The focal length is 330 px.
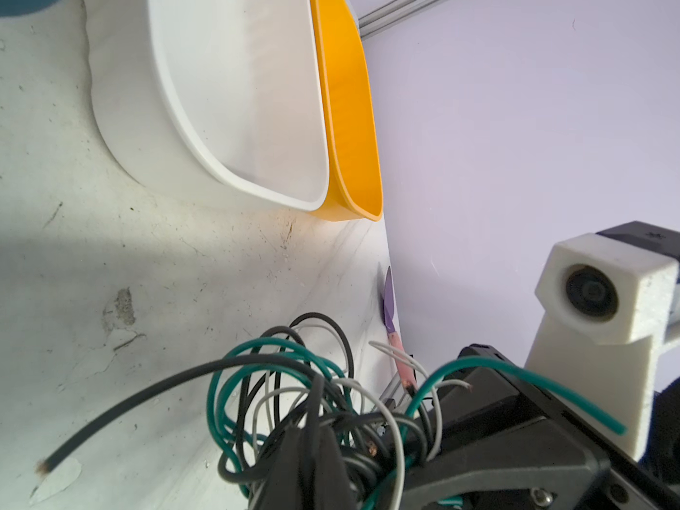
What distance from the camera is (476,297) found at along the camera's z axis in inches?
28.07

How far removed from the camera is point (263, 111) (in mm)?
284

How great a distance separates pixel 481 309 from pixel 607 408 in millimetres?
597

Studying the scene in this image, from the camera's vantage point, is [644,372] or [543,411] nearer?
[644,372]

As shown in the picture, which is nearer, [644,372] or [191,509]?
[644,372]

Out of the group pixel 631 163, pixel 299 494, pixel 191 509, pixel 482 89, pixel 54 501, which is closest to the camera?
pixel 299 494

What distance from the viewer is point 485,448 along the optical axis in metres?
0.13

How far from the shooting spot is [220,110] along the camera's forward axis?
0.808ft

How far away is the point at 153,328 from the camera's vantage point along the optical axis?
170mm

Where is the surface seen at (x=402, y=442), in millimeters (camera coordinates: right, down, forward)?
(23, 67, 126)

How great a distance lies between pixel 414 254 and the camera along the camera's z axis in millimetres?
760

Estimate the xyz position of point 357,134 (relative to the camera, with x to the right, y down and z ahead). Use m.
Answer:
(0.022, -0.151, 0.445)

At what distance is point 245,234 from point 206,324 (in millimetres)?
78

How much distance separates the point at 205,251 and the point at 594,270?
204mm

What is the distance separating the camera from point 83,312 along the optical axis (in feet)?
0.46

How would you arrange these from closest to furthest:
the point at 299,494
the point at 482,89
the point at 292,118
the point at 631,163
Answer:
the point at 299,494 < the point at 292,118 < the point at 631,163 < the point at 482,89

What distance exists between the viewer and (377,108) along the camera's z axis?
79.0 centimetres

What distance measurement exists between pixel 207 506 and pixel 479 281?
644 millimetres

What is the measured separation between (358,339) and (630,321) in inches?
14.28

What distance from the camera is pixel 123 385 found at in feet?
0.49

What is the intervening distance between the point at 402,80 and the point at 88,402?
807mm

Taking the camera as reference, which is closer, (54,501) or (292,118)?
(54,501)

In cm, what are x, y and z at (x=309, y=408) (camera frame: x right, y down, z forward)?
(-0.9, 4.0, 9.0)
